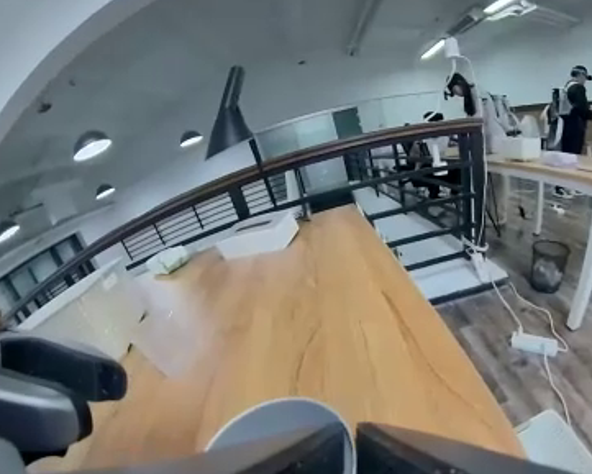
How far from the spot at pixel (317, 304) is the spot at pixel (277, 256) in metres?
0.266 meters
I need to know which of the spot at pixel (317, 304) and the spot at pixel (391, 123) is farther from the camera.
the spot at pixel (391, 123)
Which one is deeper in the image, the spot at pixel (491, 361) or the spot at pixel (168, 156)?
the spot at pixel (168, 156)
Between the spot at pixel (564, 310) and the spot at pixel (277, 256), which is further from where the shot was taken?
the spot at pixel (564, 310)
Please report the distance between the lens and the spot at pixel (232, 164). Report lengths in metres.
6.605 meters
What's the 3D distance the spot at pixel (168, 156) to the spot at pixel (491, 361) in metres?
6.800 meters
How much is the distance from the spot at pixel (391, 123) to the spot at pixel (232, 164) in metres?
4.082 meters
